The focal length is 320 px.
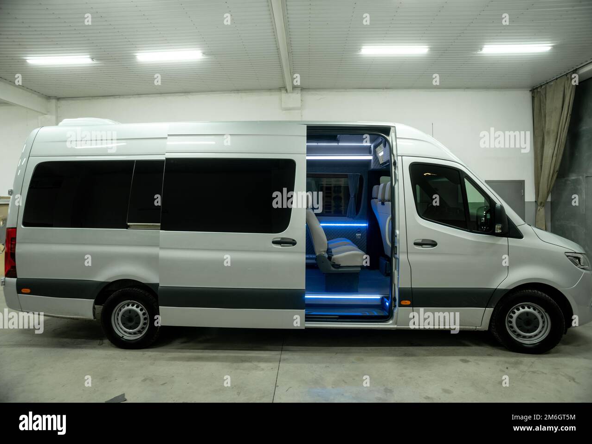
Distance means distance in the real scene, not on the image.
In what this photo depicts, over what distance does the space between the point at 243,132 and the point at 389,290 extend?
2.32 metres

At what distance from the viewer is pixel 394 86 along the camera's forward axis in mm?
7053

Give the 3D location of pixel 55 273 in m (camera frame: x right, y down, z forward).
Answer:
(-2.39, 0.51, 3.18)

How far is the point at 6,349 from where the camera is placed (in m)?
3.38

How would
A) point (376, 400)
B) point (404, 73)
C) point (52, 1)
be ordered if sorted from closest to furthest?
1. point (376, 400)
2. point (52, 1)
3. point (404, 73)

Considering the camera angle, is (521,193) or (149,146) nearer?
(149,146)

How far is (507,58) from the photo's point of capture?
5.80 metres

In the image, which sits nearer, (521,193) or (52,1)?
(52,1)

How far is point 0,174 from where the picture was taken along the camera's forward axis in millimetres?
7947

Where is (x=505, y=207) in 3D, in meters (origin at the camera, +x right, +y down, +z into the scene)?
(2.04, -0.14, 3.10)

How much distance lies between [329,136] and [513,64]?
4076mm

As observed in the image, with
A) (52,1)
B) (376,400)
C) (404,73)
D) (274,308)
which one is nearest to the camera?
(376,400)

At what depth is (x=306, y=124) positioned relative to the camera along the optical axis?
10.4 feet

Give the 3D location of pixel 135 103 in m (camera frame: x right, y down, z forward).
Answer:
(-3.80, -2.80, 7.57)

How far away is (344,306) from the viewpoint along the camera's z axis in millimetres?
3488

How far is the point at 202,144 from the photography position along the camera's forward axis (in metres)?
3.16

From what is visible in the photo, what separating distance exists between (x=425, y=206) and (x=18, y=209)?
4084 mm

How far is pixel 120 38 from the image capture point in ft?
17.4

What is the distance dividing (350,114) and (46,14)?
5.50m

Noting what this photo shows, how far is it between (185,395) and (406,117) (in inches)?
266

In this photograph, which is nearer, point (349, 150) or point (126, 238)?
point (126, 238)

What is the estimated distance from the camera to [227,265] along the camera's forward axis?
9.97ft

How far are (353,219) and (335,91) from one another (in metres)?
3.30
